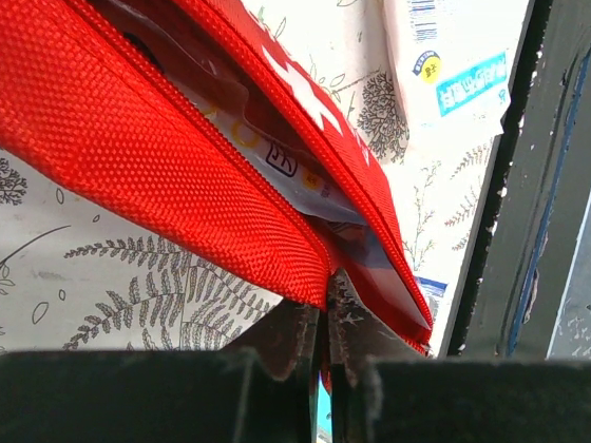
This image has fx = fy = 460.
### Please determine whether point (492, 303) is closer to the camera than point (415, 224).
No.

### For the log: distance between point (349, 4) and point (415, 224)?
About 12.7 centimeters.

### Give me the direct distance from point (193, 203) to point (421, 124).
About 16.2 centimeters.

